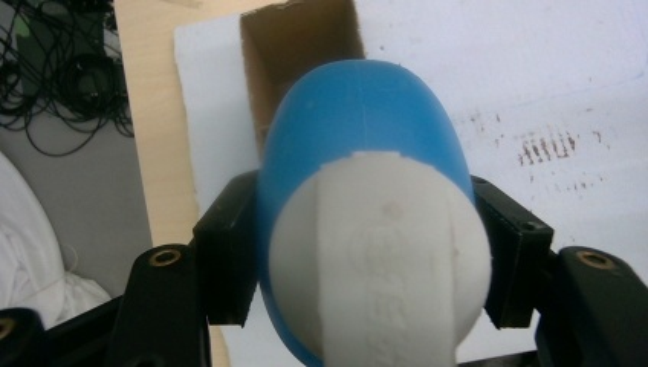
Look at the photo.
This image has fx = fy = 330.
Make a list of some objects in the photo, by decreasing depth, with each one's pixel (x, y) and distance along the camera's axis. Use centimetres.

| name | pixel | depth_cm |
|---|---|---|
| black cable | [55, 58] | 114.8 |
| white cloth | [32, 274] | 109.3 |
| white cardboard sheet | [546, 101] | 41.9 |
| brown cardboard box | [281, 43] | 34.3 |

